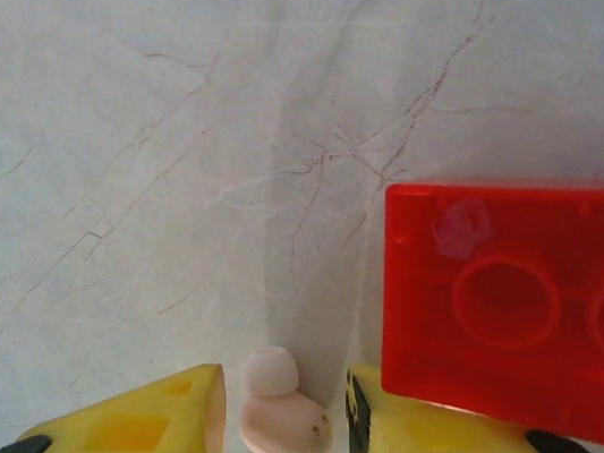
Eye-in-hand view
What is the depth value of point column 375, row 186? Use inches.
Approx. 3.5in
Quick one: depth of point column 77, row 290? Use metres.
Approx. 0.135m
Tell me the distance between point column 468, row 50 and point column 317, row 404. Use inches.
Approx. 3.1in
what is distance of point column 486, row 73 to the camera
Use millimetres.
Approx. 77mm
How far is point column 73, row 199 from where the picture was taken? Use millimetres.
Approx. 130mm
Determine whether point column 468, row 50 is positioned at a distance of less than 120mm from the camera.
Yes
